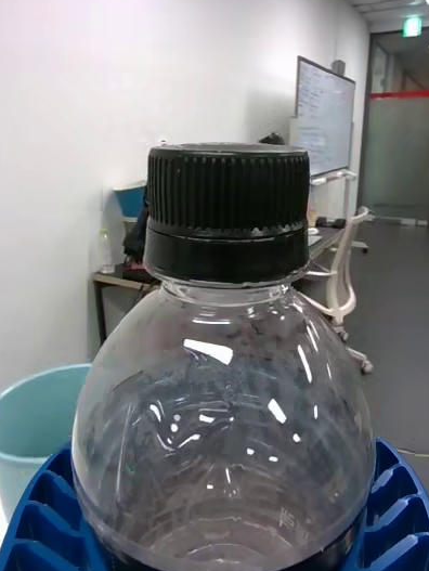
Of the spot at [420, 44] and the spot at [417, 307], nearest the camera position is the spot at [417, 307].
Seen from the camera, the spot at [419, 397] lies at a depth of 2.20 meters.
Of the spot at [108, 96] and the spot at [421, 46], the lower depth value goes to the spot at [108, 96].
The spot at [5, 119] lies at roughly 1.52 meters from the camera.
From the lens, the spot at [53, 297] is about 1.82 meters away.
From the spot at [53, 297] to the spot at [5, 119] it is 0.71 meters.
